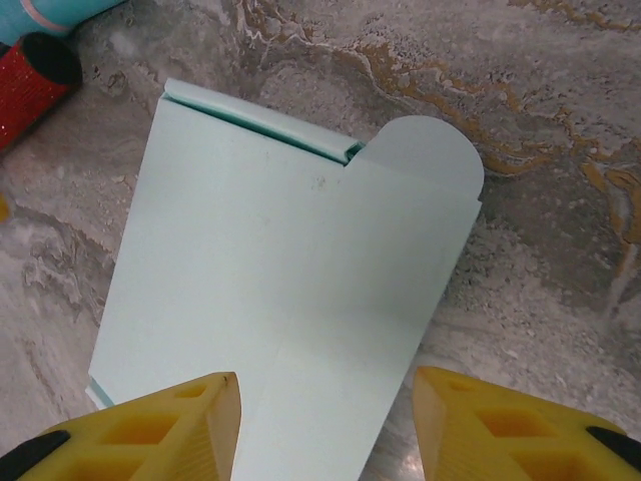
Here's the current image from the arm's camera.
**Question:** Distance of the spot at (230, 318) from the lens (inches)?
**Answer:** About 5.5 in from the camera.

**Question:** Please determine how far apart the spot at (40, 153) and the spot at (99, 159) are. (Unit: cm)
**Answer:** About 9.5 cm apart.

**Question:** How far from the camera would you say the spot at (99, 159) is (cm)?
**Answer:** The spot at (99, 159) sits about 27.2 cm away.

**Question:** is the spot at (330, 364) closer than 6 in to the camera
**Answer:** Yep

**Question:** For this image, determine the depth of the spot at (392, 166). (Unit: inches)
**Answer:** Its depth is about 4.3 in.

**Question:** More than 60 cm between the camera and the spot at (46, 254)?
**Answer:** Nope

